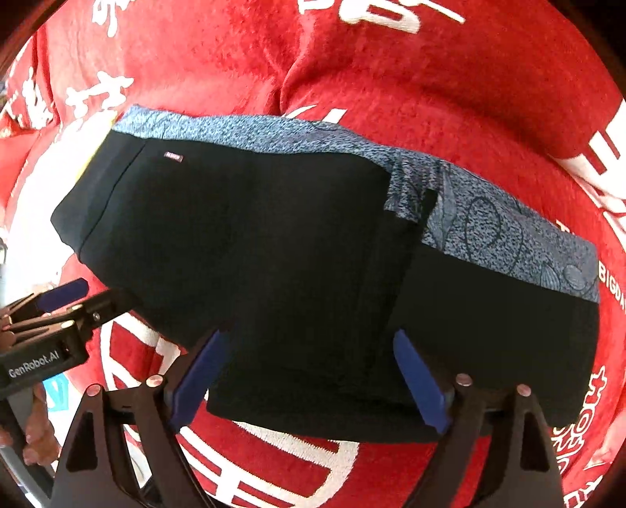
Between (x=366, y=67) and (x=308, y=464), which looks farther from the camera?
(x=366, y=67)

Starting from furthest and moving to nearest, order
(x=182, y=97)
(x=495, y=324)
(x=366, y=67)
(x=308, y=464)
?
(x=182, y=97), (x=366, y=67), (x=308, y=464), (x=495, y=324)

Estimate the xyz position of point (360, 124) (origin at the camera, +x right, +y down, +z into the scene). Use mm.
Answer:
(50, -133, 193)

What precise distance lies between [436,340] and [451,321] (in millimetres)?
13

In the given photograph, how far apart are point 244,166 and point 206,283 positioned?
9.4cm

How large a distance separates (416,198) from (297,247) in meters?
0.08

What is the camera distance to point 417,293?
0.11m

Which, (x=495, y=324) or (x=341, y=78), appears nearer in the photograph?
(x=495, y=324)

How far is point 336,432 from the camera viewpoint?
0.11 meters

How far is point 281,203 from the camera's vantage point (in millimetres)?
158

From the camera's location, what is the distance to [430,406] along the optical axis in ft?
0.21

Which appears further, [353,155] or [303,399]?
[353,155]

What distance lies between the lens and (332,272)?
14.1 cm

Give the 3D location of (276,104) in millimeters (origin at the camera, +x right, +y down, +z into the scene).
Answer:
(-35, -187, 230)

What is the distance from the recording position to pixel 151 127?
7.63 inches

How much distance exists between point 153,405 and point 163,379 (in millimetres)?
14

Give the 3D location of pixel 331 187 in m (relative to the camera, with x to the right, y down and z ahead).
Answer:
(0.015, -0.051, 0.148)

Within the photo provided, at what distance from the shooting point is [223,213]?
0.17 m

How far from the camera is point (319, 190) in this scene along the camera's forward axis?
150mm

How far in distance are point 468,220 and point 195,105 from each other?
1.024 feet

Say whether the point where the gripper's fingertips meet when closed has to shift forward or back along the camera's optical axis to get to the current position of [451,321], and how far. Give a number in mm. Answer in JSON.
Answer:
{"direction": "back", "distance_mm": 24}

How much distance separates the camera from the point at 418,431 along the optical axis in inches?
3.92

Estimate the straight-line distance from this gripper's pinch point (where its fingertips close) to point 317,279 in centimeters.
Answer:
3.2

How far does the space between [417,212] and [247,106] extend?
22.6 cm

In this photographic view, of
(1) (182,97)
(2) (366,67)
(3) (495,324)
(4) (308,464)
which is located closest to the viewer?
(3) (495,324)

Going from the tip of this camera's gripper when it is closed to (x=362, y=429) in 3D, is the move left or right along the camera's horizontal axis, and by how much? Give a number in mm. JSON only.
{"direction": "right", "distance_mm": 29}

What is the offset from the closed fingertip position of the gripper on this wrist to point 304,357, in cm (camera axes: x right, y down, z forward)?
(-0.3, 1.7, 0.6)
